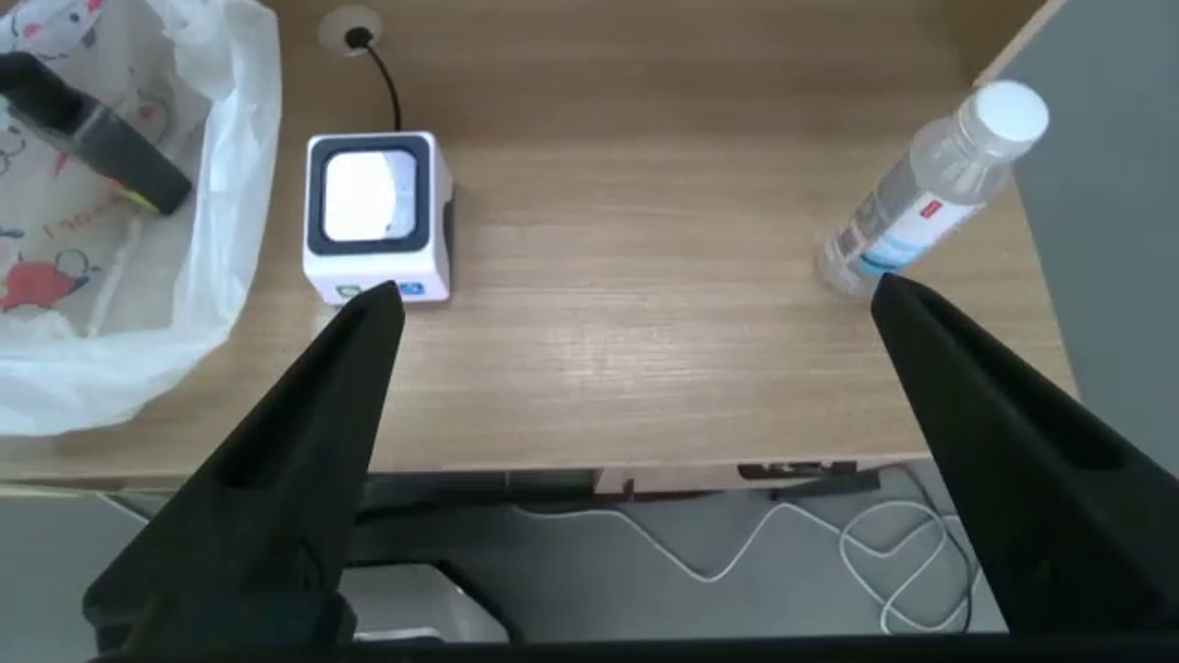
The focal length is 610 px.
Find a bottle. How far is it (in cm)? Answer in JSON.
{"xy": [951, 174], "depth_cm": 32.8}
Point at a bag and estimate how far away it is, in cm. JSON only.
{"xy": [124, 279], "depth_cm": 46.7}
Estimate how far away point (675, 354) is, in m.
0.462
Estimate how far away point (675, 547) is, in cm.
111.3
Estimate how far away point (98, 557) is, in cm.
106.4
